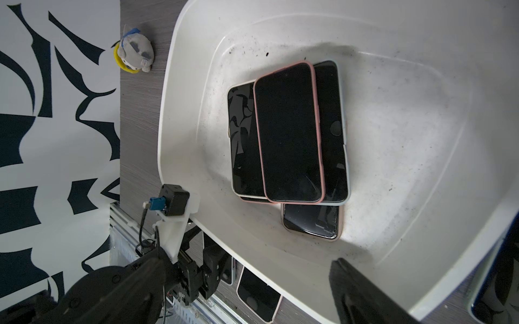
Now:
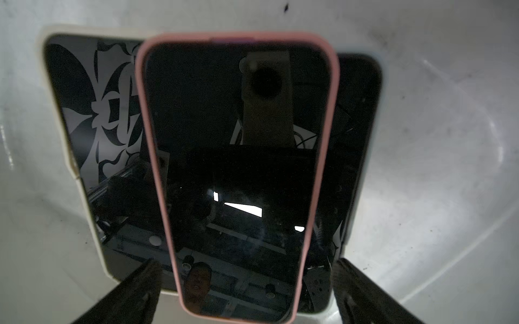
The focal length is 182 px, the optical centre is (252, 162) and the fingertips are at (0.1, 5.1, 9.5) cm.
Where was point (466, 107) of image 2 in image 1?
[409, 66]
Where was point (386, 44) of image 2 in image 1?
[345, 53]
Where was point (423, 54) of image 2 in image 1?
[368, 49]
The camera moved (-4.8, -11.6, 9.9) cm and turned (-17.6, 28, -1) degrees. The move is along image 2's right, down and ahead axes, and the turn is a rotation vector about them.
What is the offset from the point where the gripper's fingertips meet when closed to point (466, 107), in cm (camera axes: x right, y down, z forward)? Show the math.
In image 1: (409, 66)
Lens distortion: small
Corrected for the turn = (409, 66) rotated by (17.6, -28, 1) degrees = (311, 20)
Parallax in x = 311 − 466 = -155 px
Pixels from centre = 311 − 252 = 59 px
Depth = (focal length × move right − pixels from centre × move ahead) / parallax = (182 × (-4.8) − 59 × 9.9) / (-155) = (-873.6 − 584.1) / (-155) = -1457.7 / (-155) = 9.4 cm
Right of the camera = (x − centre x) × depth / focal length = (466 − 252) × 9.4 / 182 = 11.1 cm
Down from the camera = (y − centre y) × depth / focal length = (107 − 162) × 9.4 / 182 = -2.8 cm
Offset = (right, down, depth) − fingertips = (11.1, -2.8, 9.4) − (0.1, 5.1, 9.5) = (11.0, -7.9, -0.1) cm
Between the fingers? no
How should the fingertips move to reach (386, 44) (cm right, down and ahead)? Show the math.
In image 1: (345, 53)
Lens distortion: small
Corrected for the turn = (345, 53) rotated by (17.6, -28, 1) degrees = (261, -18)
Parallax in x = 261 − 386 = -125 px
Pixels from centre = 261 − 252 = 9 px
Depth = (focal length × move right − pixels from centre × move ahead) / parallax = (182 × (-4.8) − 9 × 9.9) / (-125) = (-873.6 − 89.1) / (-125) = -962.7 / (-125) = 7.7 cm
Right of the camera ≈ 5.7 cm
Down from the camera ≈ -4.7 cm
Offset = (right, down, depth) − fingertips = (5.7, -4.7, 7.7) − (0.1, 5.1, 9.5) = (5.6, -9.8, -1.8) cm
Between the fingers? no
